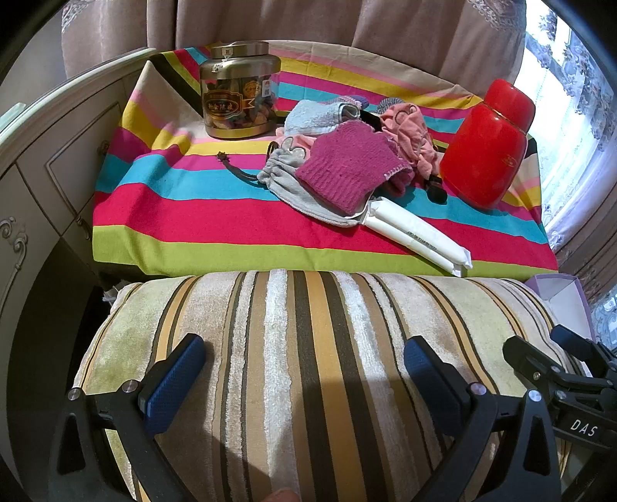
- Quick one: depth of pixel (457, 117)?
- 50.7 centimeters
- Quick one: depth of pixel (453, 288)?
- 15.7 centimeters
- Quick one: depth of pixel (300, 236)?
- 24.2 centimeters
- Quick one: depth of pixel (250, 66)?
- 25.0 centimeters
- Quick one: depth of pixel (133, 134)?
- 24.5 centimeters
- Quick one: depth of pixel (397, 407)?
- 8.6 centimeters
